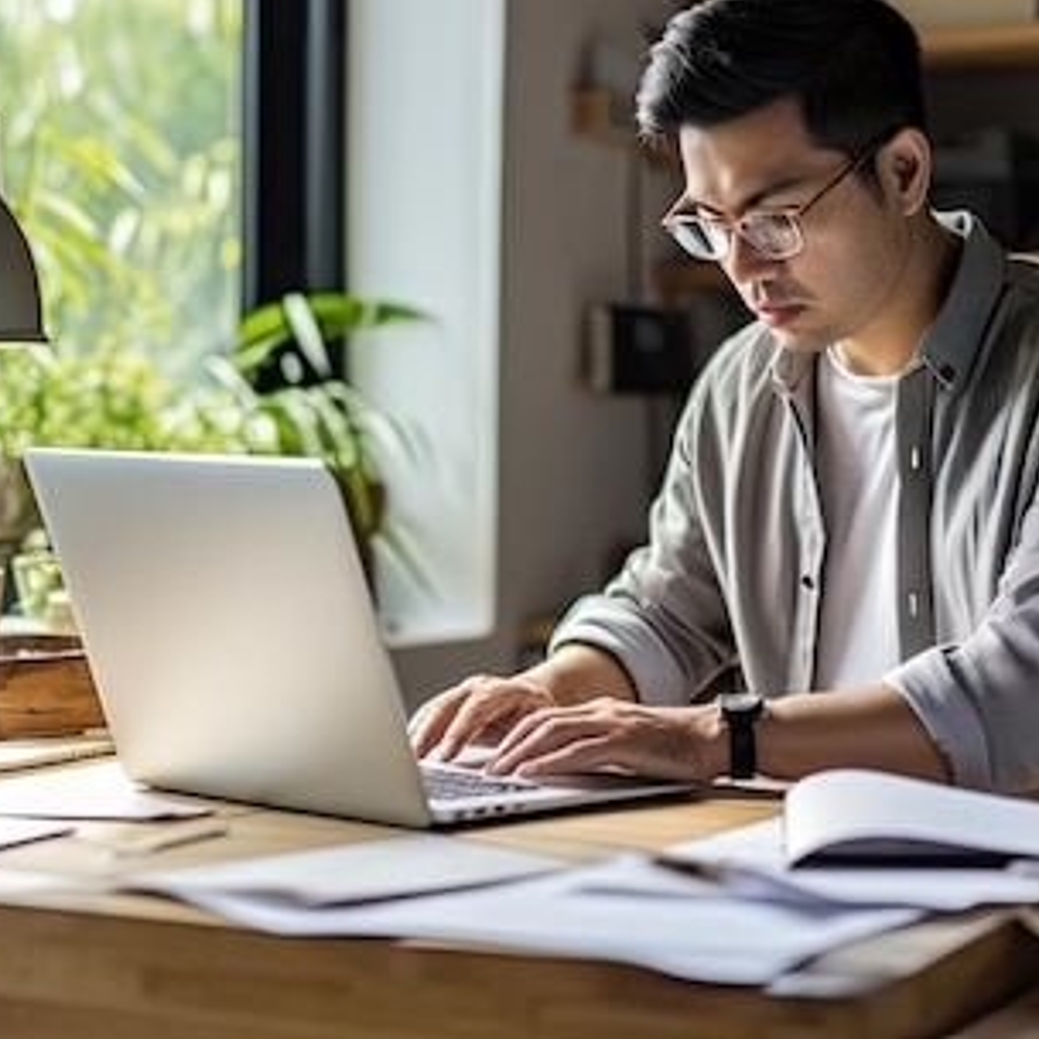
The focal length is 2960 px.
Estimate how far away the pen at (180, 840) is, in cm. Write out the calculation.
Edge pixels: (117, 853), (230, 830)
Physical size across the line of sight ≈ 8.3 cm
Apparent size = √((230 − 117)² + (853 − 830)²) = 115 px
Distance from the camera = focal length × physical size / apparent size = 2960 × 8.3 / 115 = 213.6 cm
